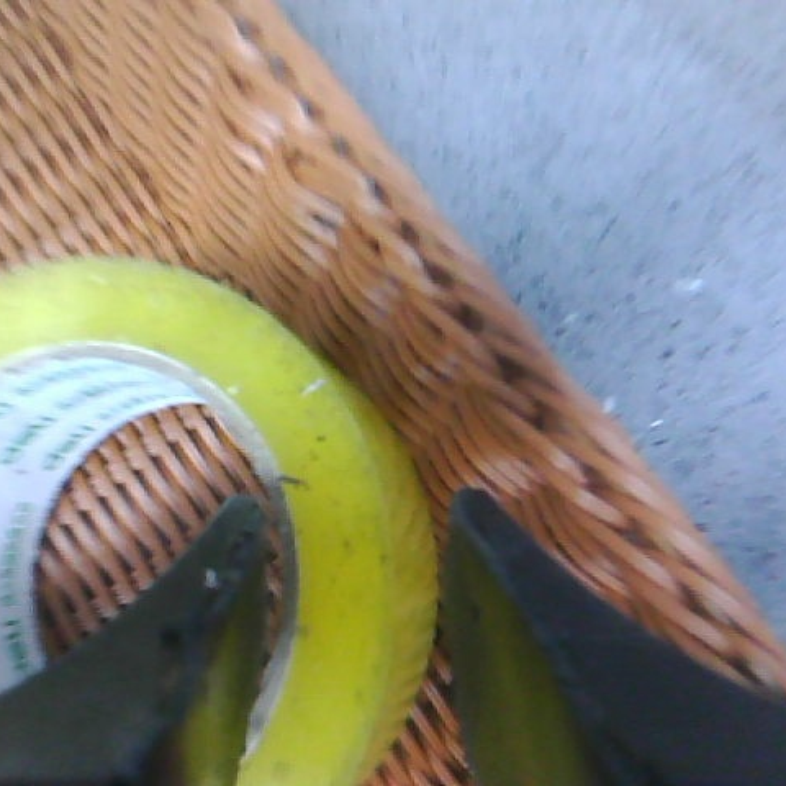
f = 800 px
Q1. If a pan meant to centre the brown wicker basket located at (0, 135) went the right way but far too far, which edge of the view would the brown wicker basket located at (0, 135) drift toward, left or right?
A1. Right.

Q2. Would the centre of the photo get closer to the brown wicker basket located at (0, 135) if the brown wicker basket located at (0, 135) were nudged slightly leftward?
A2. No.

